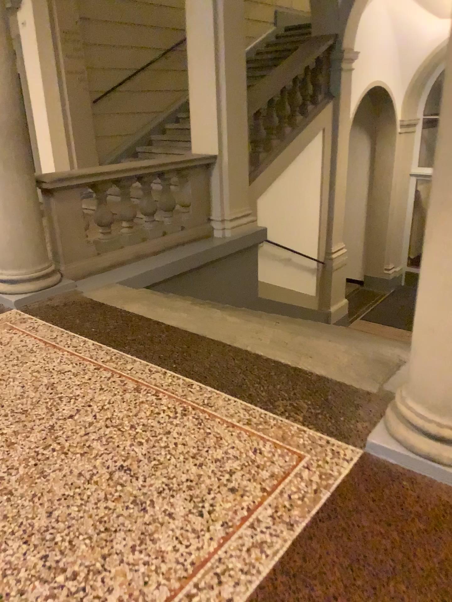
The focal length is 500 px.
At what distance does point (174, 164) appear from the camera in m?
4.81

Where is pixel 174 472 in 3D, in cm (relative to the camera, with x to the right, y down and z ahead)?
(-21, 73, 203)

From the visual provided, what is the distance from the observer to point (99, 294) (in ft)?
13.0

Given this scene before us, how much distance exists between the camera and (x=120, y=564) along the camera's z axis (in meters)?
1.63

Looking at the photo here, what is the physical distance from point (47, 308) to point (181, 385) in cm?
158

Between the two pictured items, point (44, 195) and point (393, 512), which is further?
point (44, 195)

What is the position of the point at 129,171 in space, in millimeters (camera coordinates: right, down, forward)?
(-859, -1105, 4484)

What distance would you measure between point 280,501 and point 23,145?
3118 mm

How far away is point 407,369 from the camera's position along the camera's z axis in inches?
80.2

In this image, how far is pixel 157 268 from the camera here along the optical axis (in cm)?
470

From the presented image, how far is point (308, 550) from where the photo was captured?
1655 mm

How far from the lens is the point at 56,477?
2023mm

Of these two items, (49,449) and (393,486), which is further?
(49,449)

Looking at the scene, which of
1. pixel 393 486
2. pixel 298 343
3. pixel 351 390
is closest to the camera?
pixel 393 486

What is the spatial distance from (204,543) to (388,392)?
126 cm

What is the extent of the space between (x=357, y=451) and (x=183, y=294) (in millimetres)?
2679

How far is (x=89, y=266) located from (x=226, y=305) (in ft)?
4.11

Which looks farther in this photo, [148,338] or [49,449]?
[148,338]

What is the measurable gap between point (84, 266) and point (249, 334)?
6.08 feet

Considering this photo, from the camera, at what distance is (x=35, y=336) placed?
3275mm

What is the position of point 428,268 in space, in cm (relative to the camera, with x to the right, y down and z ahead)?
(78, -10, 190)

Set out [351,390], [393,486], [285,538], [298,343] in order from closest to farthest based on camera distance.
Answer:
1. [285,538]
2. [393,486]
3. [351,390]
4. [298,343]

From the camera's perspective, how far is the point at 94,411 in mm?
2453
